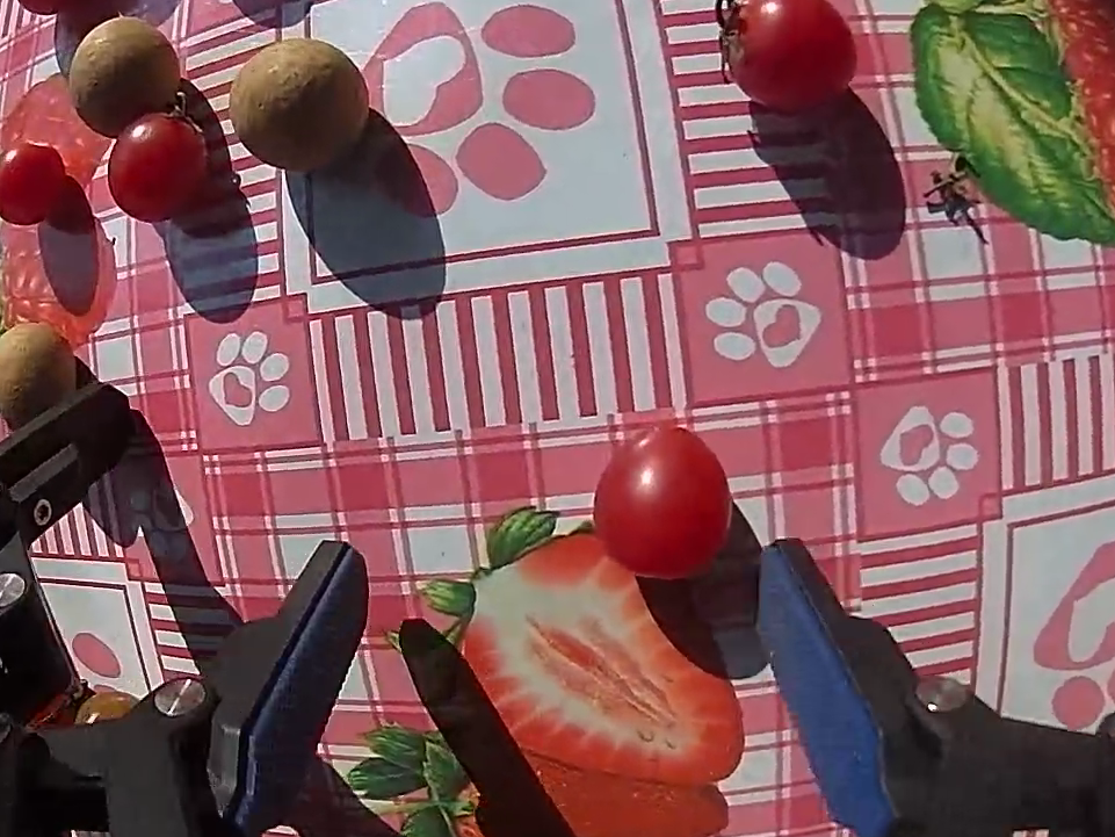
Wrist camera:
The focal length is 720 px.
In this image, is the cherry tomato @ (663, 493) narrower than 1cm?
no
distance from camera to the cherry tomato @ (663, 493)? Reply in plain English.
The cherry tomato @ (663, 493) sits 10.9cm from the camera.
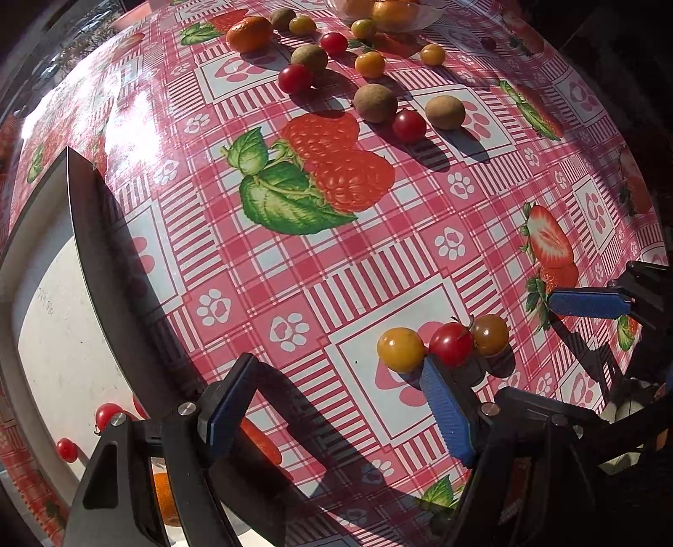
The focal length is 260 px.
In this image, is the yellow fruit @ (400, 348) narrower than 0.9cm?
no
distance from camera to the red cherry tomato @ (452, 342)? Reply in plain English.
The red cherry tomato @ (452, 342) sits 10.9cm from the camera.
